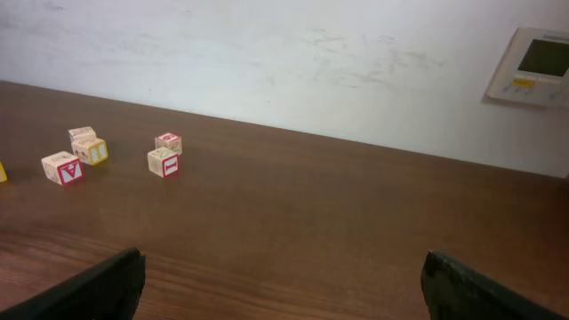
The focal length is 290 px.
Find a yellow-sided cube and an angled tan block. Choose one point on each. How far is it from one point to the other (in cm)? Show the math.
Yellow-sided cube: at (90, 148), depth ~ 40.7 cm
Angled tan block: at (163, 156), depth ~ 41.0 cm
Difference in the image plane ~ 10.4 cm
Depth difference = 41.0 - 40.7 = 0.3 cm
Distance = sqrt(difference in the image plane**2 + depth difference**2) = sqrt(10.4**2 + 0.3**2) = 10.4 cm
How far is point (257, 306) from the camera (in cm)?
26.5
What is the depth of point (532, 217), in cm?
46.2
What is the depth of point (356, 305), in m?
0.280
